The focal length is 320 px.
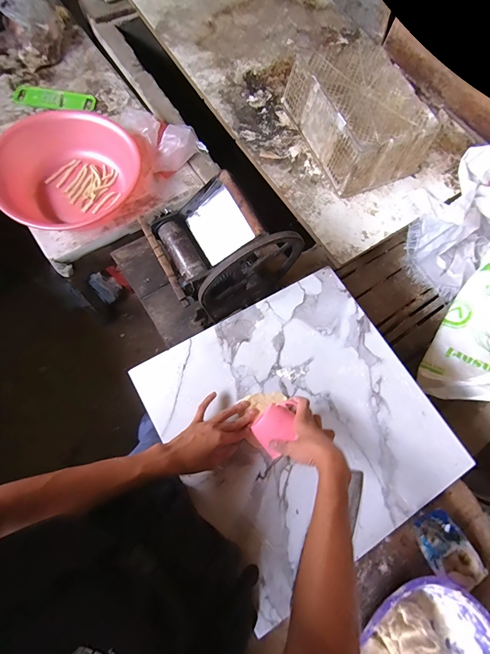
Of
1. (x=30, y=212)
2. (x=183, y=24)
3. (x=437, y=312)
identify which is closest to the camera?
(x=30, y=212)

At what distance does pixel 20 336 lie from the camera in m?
1.575

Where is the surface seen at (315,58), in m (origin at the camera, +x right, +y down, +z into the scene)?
(0.229, -0.878, 1.044)

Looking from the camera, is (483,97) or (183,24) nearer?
(483,97)

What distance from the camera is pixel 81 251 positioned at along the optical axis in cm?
99.7

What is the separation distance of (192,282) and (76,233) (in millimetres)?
542

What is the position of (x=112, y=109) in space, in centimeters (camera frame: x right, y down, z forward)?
(-49.7, -81.1, 119.2)

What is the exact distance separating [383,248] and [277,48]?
907 mm

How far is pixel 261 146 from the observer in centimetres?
112.4

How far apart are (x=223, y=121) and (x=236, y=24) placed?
1.746ft

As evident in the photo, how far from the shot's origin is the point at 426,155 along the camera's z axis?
3.814 feet

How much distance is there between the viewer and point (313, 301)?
0.712 m

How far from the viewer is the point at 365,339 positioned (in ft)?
2.254

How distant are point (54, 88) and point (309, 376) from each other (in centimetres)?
138.9

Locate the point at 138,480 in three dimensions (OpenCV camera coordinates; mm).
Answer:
(-152, 218, 454)

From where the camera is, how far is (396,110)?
1.039 metres

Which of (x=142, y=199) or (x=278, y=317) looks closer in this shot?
(x=278, y=317)

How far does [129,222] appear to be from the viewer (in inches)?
40.71

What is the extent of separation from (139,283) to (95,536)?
2.265ft

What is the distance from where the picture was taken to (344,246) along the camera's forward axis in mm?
1012

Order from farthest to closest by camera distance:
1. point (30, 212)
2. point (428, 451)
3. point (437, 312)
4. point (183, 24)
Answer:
point (183, 24) → point (437, 312) → point (30, 212) → point (428, 451)

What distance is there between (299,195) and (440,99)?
776 millimetres

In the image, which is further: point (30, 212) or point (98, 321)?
point (98, 321)
